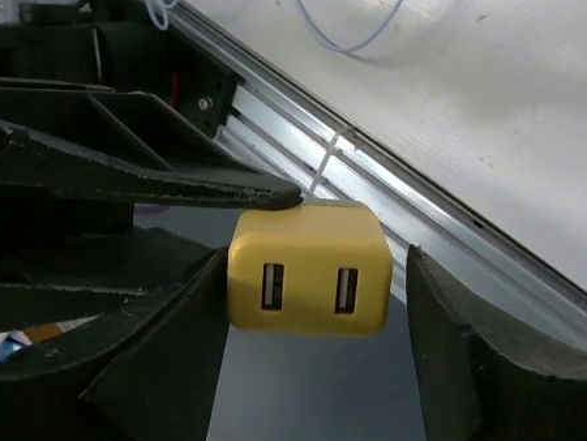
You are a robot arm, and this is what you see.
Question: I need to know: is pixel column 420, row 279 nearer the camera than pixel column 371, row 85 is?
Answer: Yes.

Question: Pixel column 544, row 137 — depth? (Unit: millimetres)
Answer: Roughly 300 mm.

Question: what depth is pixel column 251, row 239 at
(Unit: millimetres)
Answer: Roughly 125 mm.

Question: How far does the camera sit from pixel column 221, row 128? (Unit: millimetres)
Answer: Roughly 470 mm.

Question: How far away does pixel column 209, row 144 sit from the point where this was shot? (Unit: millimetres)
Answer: Roughly 173 mm.

